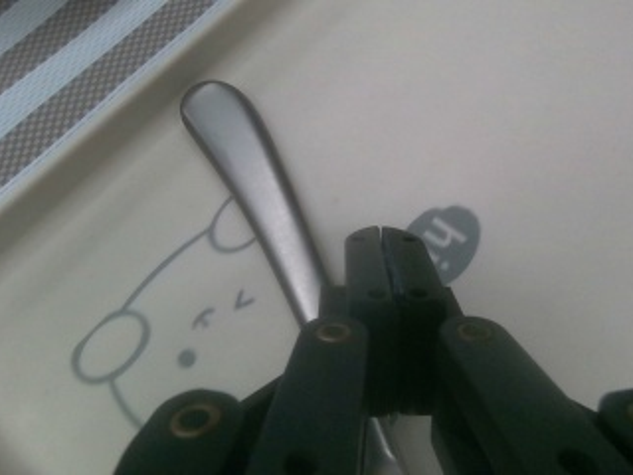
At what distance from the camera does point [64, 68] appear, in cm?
12.9 centimetres.
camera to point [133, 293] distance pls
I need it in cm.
11.4 centimetres.
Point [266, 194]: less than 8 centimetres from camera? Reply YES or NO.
NO.
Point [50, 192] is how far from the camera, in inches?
4.5 inches.
